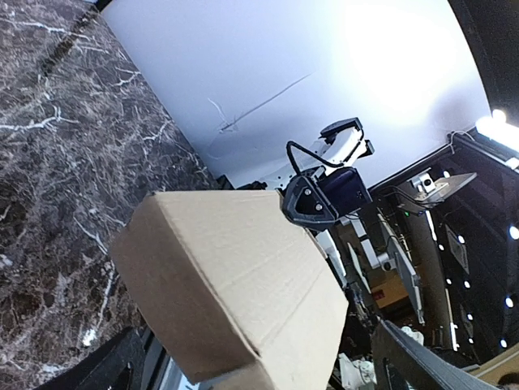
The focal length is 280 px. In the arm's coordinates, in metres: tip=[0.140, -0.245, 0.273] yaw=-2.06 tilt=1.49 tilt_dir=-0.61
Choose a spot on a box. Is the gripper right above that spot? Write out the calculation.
Box: pixel (231, 283)
Where the gripper would land: (30, 378)
Gap right in the picture ≈ 0.000 m
Gap up in the picture ≈ 0.038 m
Picture right, in the arm's axes = (cos(yaw), sin(yaw)) = (cos(-2.06), sin(-2.06)) = (-0.470, -0.883)
Picture up, in the arm's axes = (-sin(yaw), cos(yaw)) = (0.883, -0.470)
Move = gap right × picture right + gap up × picture up = 0.000 × (-0.470, -0.883) + 0.038 × (0.883, -0.470) = (0.034, -0.018) m
Target = tip + move = (0.140, -0.245) + (0.034, -0.018) = (0.174, -0.263) m
Distance to move = √(0.034² + (-0.018)²) = 0.038 m
Lined up (within 0.02 m)? 0.038 ≥ 0.02, so no
